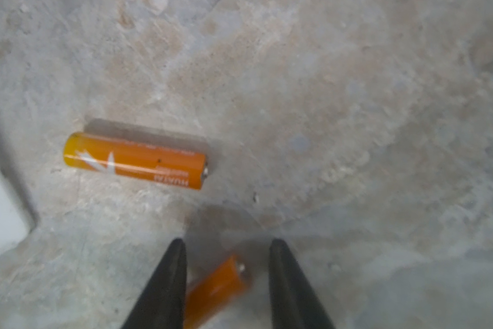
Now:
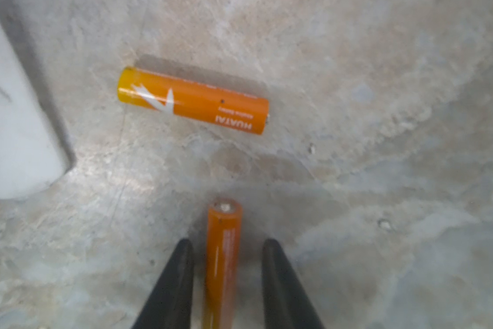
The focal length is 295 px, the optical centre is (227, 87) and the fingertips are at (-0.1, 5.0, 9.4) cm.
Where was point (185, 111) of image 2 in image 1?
[126, 171]
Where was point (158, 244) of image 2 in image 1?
[120, 293]
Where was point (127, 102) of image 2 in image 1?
[74, 166]
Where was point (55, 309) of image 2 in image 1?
out of view
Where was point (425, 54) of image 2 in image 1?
[357, 101]
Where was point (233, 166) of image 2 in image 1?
[183, 218]
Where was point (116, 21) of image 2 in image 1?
[64, 91]
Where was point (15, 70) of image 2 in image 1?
out of view
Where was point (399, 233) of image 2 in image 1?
[349, 275]
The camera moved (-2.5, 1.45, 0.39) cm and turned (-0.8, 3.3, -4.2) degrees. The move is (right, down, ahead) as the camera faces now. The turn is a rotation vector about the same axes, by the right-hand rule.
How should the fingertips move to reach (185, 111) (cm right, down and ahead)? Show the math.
In image 1: (126, 171)
Lens distortion: small
With the camera's turn undone = (126, 171) rotated by (0.8, -3.3, 4.2) degrees = (101, 160)
Disparity in x = 101 - 185 = -84 px
Pixels from centre = 101 - 227 = -126 px
Depth = (focal length * move right - pixels from centre * move ahead) / disparity = (295 * (-2.5) - (-126) * 0.39) / (-84) = (-737.5 - (-49.14)) / (-84) = -688.36 / (-84) = 8.2 cm
Right of the camera = (x - centre x) * depth / focal length = (185 - 227) * 8.2 / 295 = -1.2 cm
Down from the camera = (y - centre y) * depth / focal length = (111 - 87) * 8.2 / 295 = 0.7 cm
Offset = (right, down, depth) - fingertips = (-1.2, 0.7, 8.2) - (-0.1, 5.0, 9.4) = (-1.1, -4.3, -1.2) cm
Between the fingers? no
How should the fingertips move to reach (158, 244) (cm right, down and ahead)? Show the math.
In image 1: (120, 293)
Lens distortion: small
With the camera's turn undone = (120, 293) rotated by (0.8, -3.3, 4.2) degrees = (86, 283)
Disparity in x = 86 - 158 = -72 px
Pixels from centre = 86 - 227 = -141 px
Depth = (focal length * move right - pixels from centre * move ahead) / disparity = (295 * (-2.5) - (-141) * 0.39) / (-72) = (-737.5 - (-54.99)) / (-72) = -682.51 / (-72) = 9.5 cm
Right of the camera ≈ -2.2 cm
Down from the camera ≈ 4.7 cm
Offset = (right, down, depth) - fingertips = (-2.2, 4.7, 9.5) - (-0.1, 5.0, 9.4) = (-2.1, -0.3, 0.1) cm
Between the fingers? maybe
